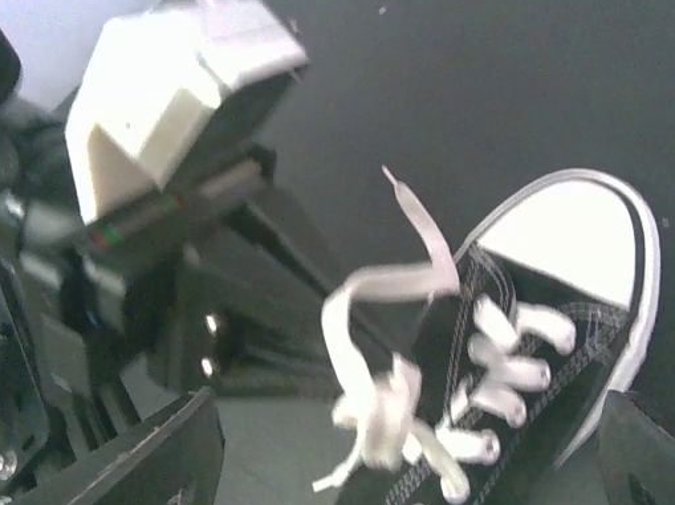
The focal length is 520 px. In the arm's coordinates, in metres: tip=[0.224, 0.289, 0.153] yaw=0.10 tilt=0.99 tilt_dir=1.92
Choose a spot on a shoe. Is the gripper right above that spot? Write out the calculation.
Shoe: at (537, 320)
Spot straight below the gripper: (513, 465)
Gap right in the picture: about 0.015 m
Gap up in the picture: about 0.049 m
Picture right, in the arm's axes = (cos(yaw), sin(yaw)) = (cos(0.10), sin(0.10)) = (0.995, 0.100)
Picture up, in the arm's axes = (-sin(yaw), cos(yaw)) = (-0.100, 0.995)
Move = gap right * picture right + gap up * picture up = 0.015 * (0.995, 0.100) + 0.049 * (-0.100, 0.995) = (0.010, 0.050) m
New position = tip + move = (0.224, 0.289) + (0.010, 0.050) = (0.234, 0.339) m
Distance to move = sqrt(0.010^2 + 0.050^2) = 0.051 m
Lined up (within 0.02 m)? 0.051 >= 0.02, so no
